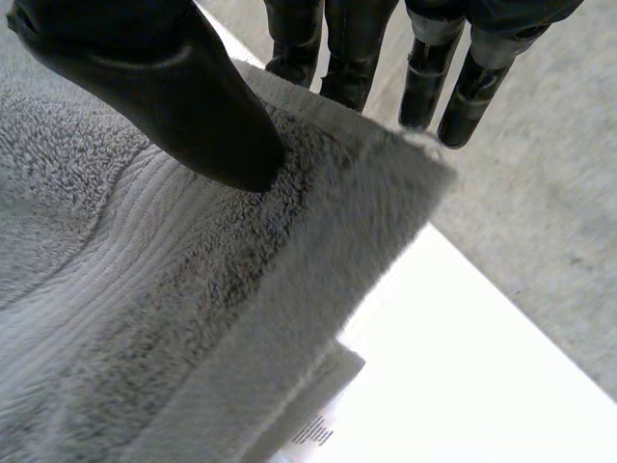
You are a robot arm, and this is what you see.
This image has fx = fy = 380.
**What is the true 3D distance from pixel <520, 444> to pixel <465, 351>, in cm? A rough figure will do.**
10 cm

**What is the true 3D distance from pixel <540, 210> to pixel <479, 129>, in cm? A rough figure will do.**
15 cm

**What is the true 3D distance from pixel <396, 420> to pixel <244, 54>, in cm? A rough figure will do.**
75 cm

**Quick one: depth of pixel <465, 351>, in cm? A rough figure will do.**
44 cm

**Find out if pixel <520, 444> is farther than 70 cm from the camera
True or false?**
false

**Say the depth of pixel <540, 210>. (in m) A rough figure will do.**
0.55 m

